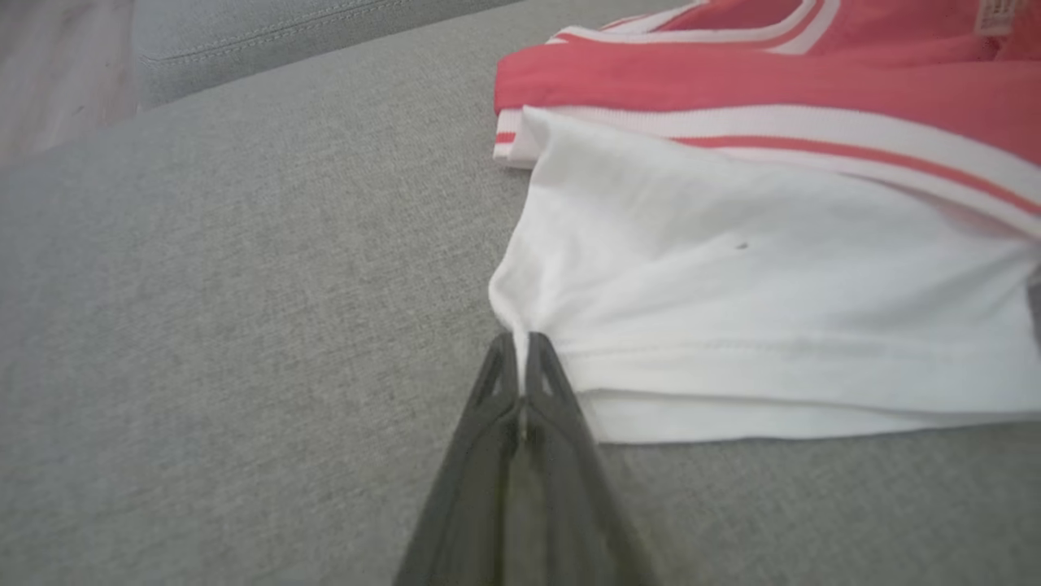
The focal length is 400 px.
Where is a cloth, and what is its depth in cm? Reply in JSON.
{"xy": [771, 299], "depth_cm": 9.8}
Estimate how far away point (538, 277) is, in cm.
11.0
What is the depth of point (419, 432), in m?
0.09
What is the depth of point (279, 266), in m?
0.12
